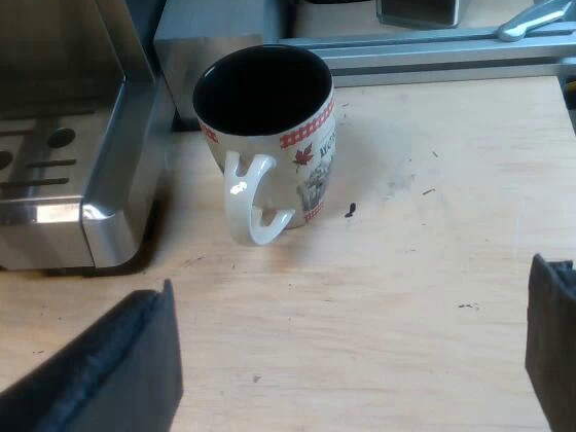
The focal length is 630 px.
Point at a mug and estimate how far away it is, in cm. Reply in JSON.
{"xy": [274, 134], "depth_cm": 34.2}
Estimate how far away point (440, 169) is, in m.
0.458
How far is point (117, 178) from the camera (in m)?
0.393
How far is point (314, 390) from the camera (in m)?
0.351
